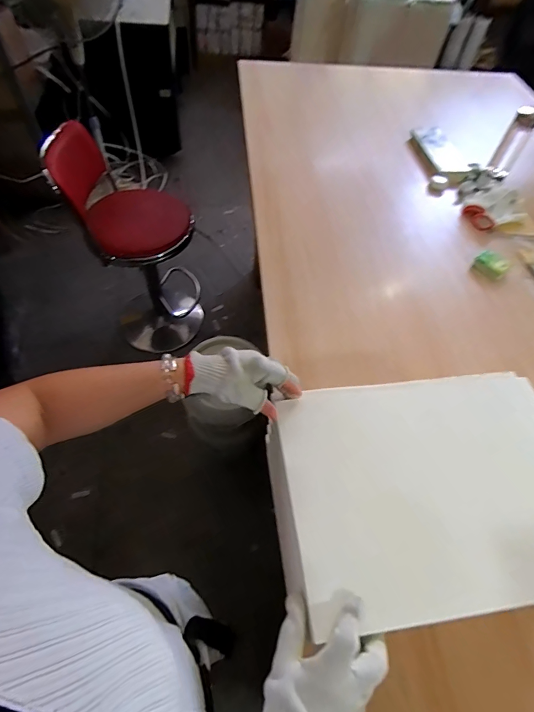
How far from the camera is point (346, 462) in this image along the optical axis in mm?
491

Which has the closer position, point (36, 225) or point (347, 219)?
point (347, 219)

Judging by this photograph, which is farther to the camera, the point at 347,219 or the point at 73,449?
the point at 73,449

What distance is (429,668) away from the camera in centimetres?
53.4

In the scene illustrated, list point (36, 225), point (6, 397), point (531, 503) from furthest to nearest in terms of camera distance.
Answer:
point (36, 225) → point (531, 503) → point (6, 397)

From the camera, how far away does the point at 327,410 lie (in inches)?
20.36

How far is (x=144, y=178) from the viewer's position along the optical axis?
2249mm

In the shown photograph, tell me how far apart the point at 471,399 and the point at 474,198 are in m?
0.793

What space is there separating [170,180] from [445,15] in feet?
5.500

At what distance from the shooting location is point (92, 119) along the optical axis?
6.305ft

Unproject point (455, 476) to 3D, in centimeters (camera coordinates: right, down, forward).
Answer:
(23.8, 15.1, 48.6)

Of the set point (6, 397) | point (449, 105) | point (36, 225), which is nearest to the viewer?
point (6, 397)

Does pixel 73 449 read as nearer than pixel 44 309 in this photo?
Yes

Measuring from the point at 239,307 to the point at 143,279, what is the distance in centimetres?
46.0

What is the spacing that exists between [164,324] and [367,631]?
1.421m

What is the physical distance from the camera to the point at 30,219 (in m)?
1.948

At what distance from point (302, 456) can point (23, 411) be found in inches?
12.63

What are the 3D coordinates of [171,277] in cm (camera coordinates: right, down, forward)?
(-44.0, -36.1, 178.4)

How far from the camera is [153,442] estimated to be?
145.1 cm

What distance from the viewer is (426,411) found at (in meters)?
0.529

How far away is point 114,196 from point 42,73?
1.171 metres

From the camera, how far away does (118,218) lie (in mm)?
1270

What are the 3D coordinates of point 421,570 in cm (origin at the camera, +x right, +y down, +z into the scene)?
(16.9, 23.4, 42.2)
